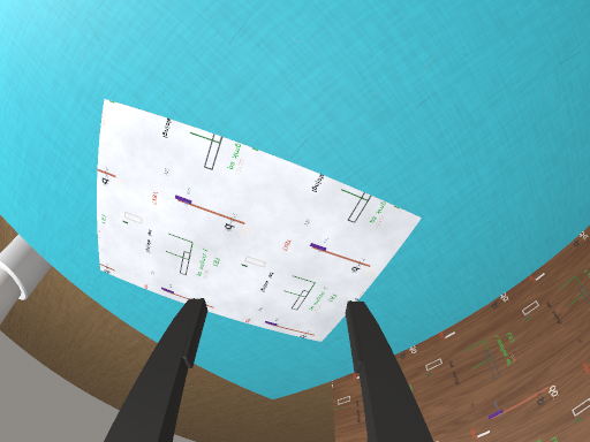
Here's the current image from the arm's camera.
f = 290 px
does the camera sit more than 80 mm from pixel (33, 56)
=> yes
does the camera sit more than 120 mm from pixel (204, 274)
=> yes
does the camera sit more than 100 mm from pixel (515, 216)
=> yes
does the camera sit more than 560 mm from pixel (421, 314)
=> no
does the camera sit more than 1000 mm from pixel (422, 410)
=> no
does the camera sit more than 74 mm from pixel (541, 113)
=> yes
